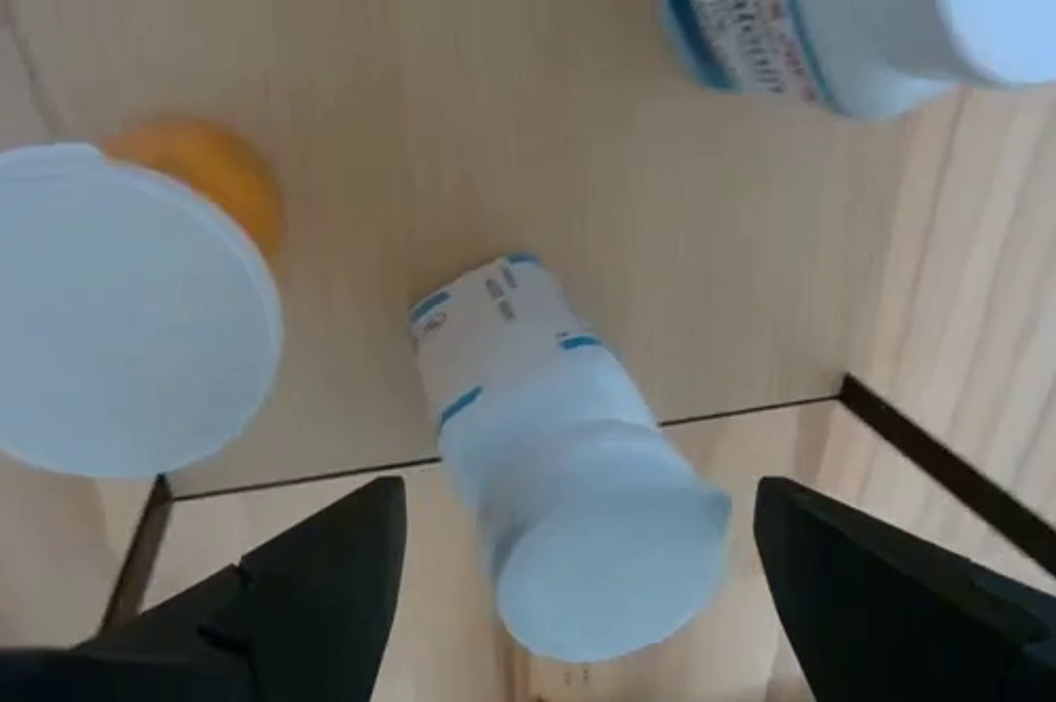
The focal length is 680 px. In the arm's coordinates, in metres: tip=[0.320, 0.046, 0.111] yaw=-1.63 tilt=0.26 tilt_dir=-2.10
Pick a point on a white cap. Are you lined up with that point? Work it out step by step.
White cap: at (85, 303)
Where the gripper would land: (593, 501)
Offset right in the picture ≈ -0.066 m
Offset up in the picture ≈ 0.037 m
Picture right, in the arm's axes = (cos(yaw), sin(yaw)) = (cos(-1.63), sin(-1.63)) = (-0.059, -0.998)
Picture up, in the arm's axes = (-sin(yaw), cos(yaw)) = (0.998, -0.059)
Move = offset right * picture right + offset up * picture up = -0.066 * (-0.059, -0.998) + 0.037 * (0.998, -0.059) = (0.041, 0.064) m
Target = tip + move = (0.320, 0.046) + (0.041, 0.064) = (0.361, 0.110) m
Distance to move = sqrt(0.041^2 + 0.064^2) = 0.076 m
Lined up (within 0.02 m)? 0.076 >= 0.02, so no
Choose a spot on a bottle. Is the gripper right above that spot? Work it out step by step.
Bottle: at (864, 56)
Where the gripper would land: (593, 501)
Offset right in the picture ≈ 0.038 m
Offset up in the picture ≈ 0.064 m
Picture right, in the arm's axes = (cos(yaw), sin(yaw)) = (cos(-1.63), sin(-1.63)) = (-0.059, -0.998)
Picture up, in the arm's axes = (-sin(yaw), cos(yaw)) = (0.998, -0.059)
Move = offset right * picture right + offset up * picture up = 0.038 * (-0.059, -0.998) + 0.064 * (0.998, -0.059) = (0.062, -0.042) m
Target = tip + move = (0.320, 0.046) + (0.062, -0.042) = (0.382, 0.004) m
Distance to move = sqrt(0.062^2 + (-0.042)^2) = 0.075 m
Lined up (within 0.02 m)? 0.075 >= 0.02, so no
